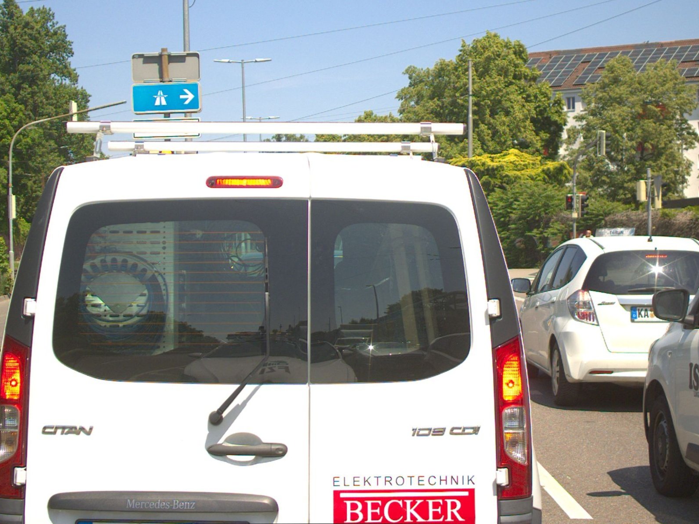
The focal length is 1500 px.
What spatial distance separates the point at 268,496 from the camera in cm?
435

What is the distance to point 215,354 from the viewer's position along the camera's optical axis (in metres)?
5.07

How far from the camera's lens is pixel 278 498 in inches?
173

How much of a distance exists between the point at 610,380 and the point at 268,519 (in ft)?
29.0

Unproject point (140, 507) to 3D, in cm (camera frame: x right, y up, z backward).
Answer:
(-62, -72, -441)

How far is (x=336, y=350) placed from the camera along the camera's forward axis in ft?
14.3

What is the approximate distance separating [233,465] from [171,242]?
33.3 inches

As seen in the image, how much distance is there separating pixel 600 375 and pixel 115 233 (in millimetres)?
8886

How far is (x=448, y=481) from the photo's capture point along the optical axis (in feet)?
14.6

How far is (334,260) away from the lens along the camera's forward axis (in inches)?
175

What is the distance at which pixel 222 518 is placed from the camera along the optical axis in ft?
14.2

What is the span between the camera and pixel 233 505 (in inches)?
173

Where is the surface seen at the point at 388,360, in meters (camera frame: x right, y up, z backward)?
(0.14, -0.35, -5.38)

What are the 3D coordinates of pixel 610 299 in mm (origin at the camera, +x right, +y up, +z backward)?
(2233, -316, -12842)

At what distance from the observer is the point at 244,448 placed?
14.4 feet

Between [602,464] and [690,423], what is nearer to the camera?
[690,423]

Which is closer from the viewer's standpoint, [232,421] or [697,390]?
[232,421]

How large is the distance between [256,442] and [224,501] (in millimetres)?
193

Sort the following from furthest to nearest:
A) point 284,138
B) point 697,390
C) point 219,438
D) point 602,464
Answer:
1. point 602,464
2. point 697,390
3. point 284,138
4. point 219,438

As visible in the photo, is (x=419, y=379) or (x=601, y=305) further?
(x=601, y=305)

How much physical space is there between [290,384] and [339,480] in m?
0.32

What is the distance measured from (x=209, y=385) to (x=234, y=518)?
392mm

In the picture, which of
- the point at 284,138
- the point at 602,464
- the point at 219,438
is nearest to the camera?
the point at 219,438
